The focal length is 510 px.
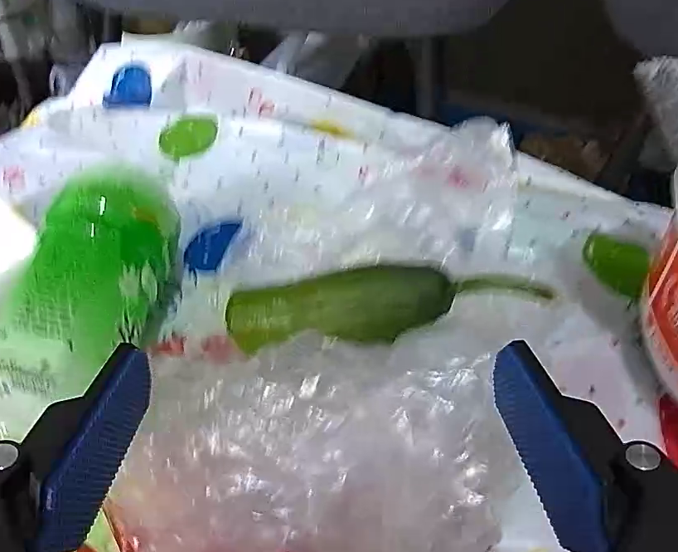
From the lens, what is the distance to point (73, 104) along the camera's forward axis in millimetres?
385

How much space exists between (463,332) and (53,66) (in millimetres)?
1231

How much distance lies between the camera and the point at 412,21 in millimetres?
284

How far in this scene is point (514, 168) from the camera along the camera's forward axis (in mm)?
211

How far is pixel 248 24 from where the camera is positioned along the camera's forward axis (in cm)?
32.6

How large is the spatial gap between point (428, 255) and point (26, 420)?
0.495 feet

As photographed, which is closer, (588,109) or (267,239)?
(267,239)

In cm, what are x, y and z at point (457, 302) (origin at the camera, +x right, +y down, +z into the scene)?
(3.8, 0.9, 16.2)

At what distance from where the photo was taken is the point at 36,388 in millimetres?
143

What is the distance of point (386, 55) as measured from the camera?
2.808 ft

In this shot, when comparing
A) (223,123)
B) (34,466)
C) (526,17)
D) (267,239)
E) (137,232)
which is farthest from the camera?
(526,17)

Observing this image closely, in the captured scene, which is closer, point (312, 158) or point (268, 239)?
point (268, 239)

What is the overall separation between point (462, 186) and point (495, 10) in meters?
0.14

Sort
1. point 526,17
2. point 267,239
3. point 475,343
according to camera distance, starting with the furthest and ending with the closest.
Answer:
1. point 526,17
2. point 267,239
3. point 475,343

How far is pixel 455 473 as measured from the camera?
0.395ft

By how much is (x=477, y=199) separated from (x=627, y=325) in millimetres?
105

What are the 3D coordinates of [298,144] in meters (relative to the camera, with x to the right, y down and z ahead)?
(-0.028, -0.090, 0.345)

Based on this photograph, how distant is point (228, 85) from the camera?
0.36m

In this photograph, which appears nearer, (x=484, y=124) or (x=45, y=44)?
(x=484, y=124)

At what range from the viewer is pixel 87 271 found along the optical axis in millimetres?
185

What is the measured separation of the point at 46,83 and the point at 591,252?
1279 mm

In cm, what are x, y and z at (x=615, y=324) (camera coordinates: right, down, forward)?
(13.4, 2.7, 22.3)

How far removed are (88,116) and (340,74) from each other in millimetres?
401
